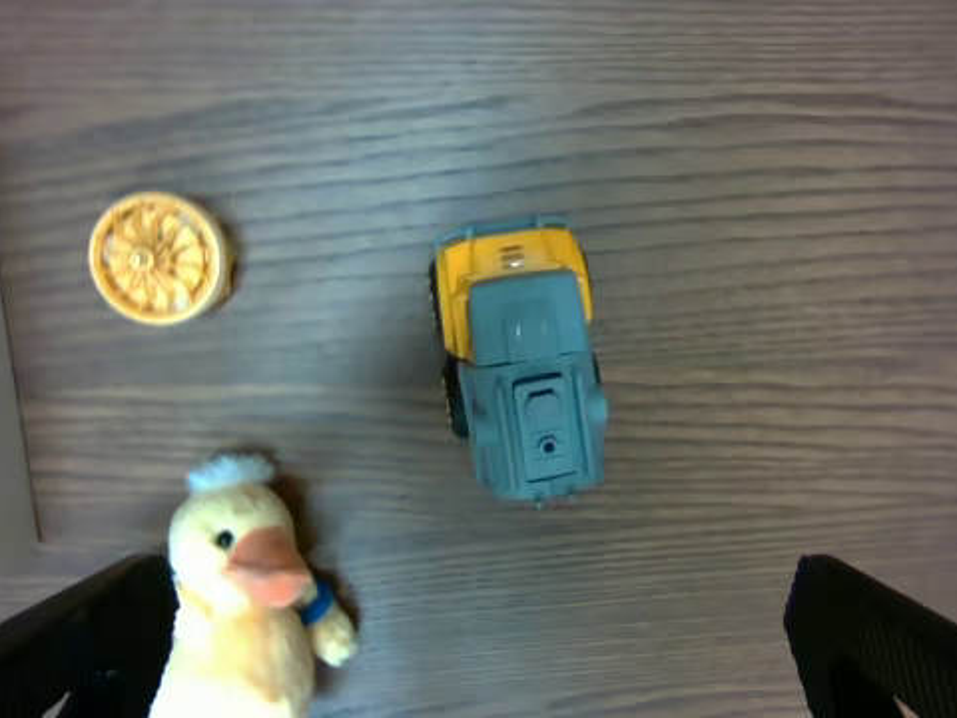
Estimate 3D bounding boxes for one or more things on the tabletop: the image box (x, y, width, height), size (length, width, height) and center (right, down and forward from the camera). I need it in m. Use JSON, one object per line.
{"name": "toy truck", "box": [431, 217, 177, 288], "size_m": [0.098, 0.056, 0.072], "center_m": [0.013, -0.003, 0.253]}

